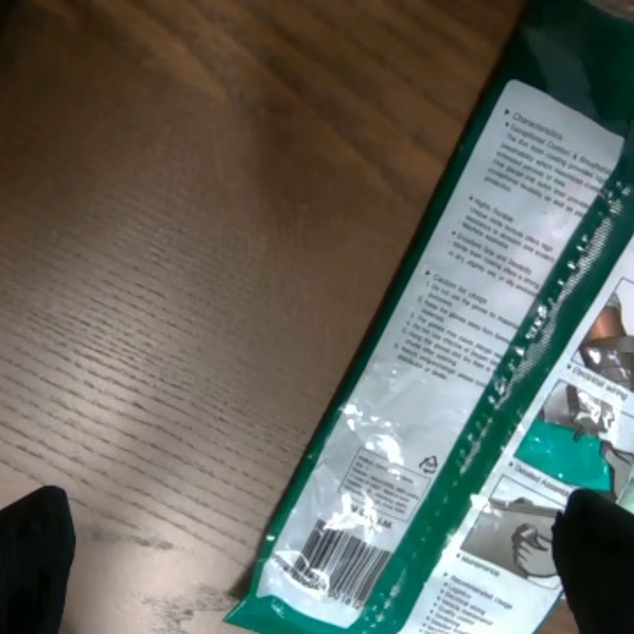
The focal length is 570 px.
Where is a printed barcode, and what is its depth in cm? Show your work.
Pixel: (339, 566)
Edge pixels: (305, 547), (376, 582)
Size in the image = √((376 − 305)² + (582 − 547)²) = 79 px
Actual size ≈ 3.5 cm
Distance = focal length × actual size ÷ size in the image = 570 × 3.5 ÷ 79 = 25.3 cm
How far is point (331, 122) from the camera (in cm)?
22.2
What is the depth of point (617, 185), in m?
0.219
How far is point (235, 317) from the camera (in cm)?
23.6
